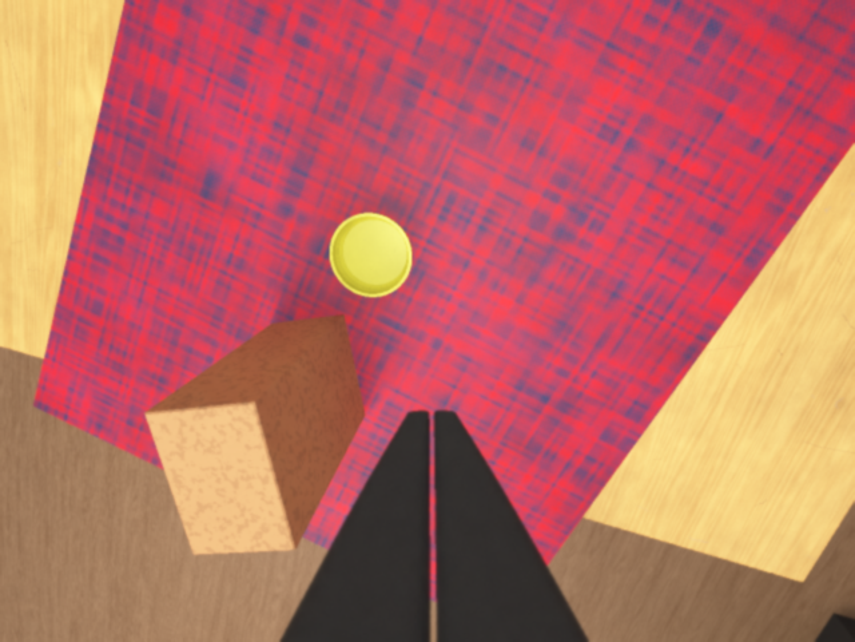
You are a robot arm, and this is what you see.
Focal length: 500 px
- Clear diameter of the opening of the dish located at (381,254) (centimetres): 4.9
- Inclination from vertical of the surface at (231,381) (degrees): 0
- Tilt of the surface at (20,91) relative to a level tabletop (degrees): 0
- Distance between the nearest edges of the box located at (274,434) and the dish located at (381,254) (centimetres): 2.3
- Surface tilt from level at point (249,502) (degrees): 0
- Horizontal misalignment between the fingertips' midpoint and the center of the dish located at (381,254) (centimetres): 6.1
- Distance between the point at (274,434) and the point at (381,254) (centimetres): 14.0
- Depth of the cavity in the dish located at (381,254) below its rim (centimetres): 1.3
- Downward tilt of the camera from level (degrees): 72
